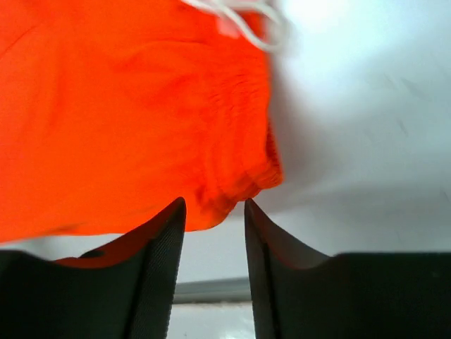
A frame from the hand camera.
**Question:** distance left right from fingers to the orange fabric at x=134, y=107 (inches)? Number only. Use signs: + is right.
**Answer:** -3.4

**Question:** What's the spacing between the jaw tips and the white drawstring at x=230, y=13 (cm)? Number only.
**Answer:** 14.2

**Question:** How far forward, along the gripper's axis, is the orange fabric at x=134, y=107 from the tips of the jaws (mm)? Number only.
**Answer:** 142

